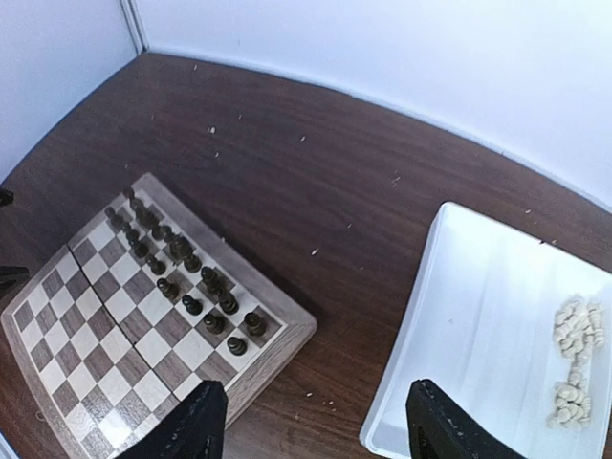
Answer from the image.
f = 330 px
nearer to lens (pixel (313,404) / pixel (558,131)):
pixel (313,404)
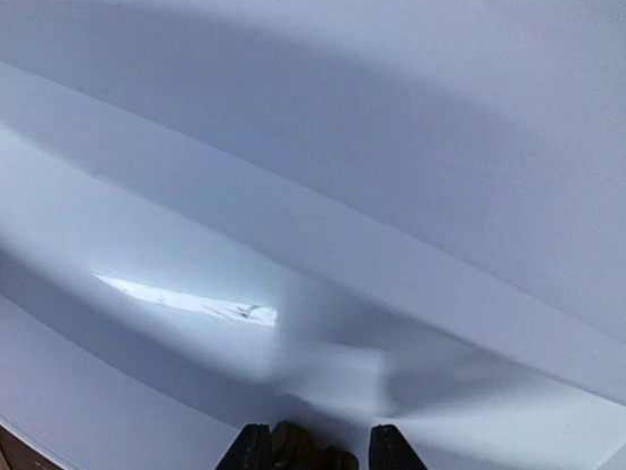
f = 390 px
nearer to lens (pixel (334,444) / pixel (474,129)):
pixel (474,129)
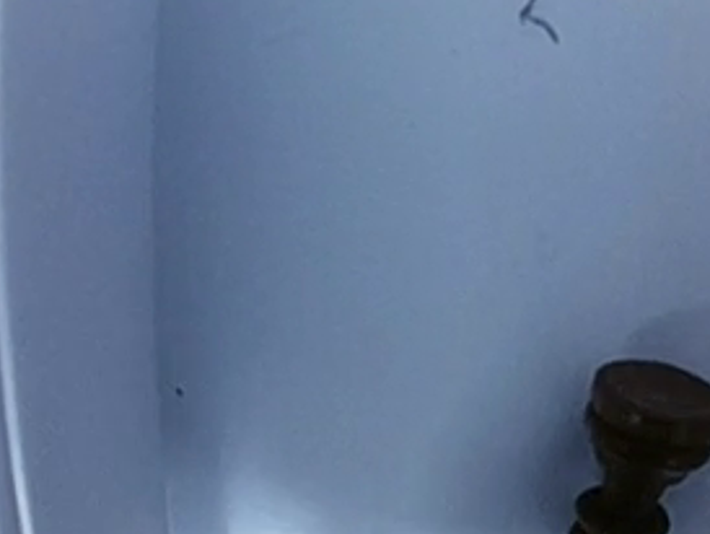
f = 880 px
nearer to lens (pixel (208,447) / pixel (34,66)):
pixel (34,66)
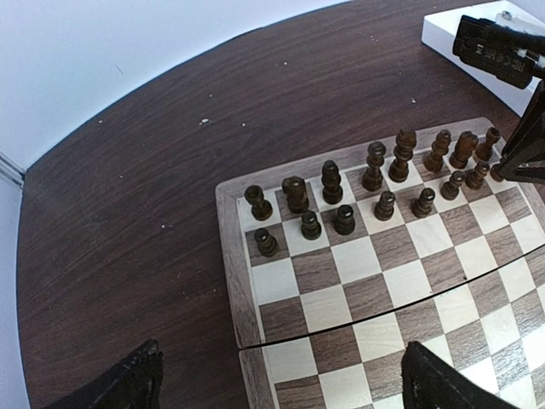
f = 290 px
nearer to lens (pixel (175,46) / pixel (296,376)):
pixel (296,376)
